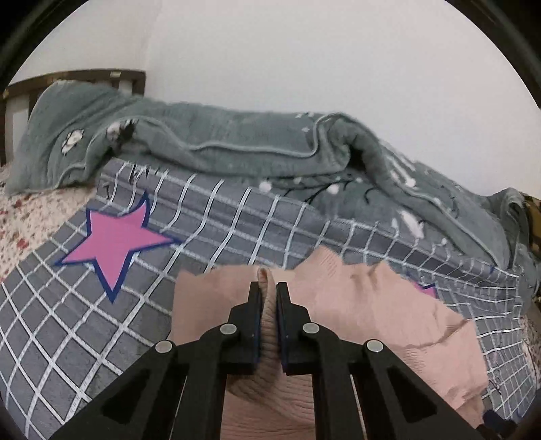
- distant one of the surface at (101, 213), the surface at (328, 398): the surface at (101, 213)
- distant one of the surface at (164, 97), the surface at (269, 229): the surface at (164, 97)
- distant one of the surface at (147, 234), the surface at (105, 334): the surface at (147, 234)
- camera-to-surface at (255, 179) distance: 32.8 cm
